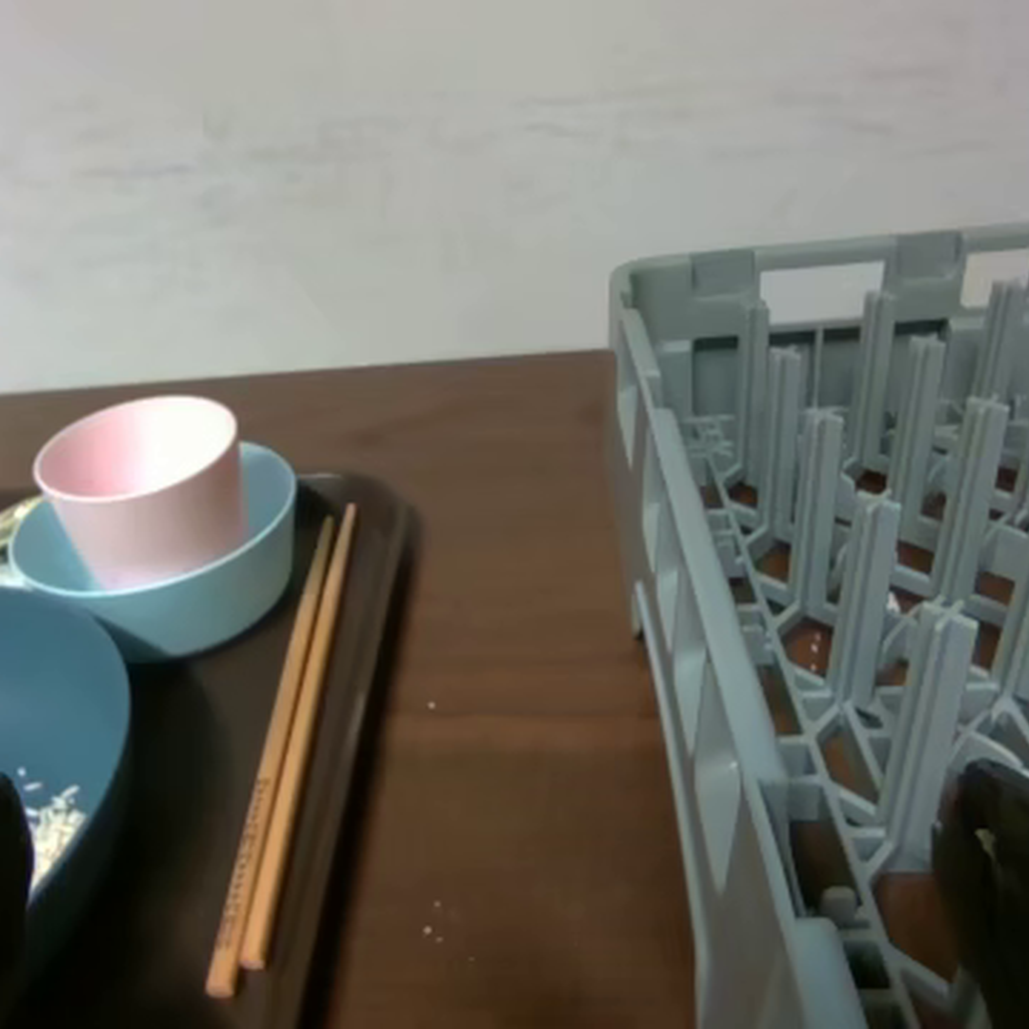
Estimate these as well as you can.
Confirm or deny: the pale pink cup is wider than 9.7 cm. Answer yes or no.
No
How far from the camera would you say the brown tray is?
26.4 cm
Q: distance between the pale pink cup located at (x=175, y=498) and the light blue bowl located at (x=170, y=618)?
5.4 cm
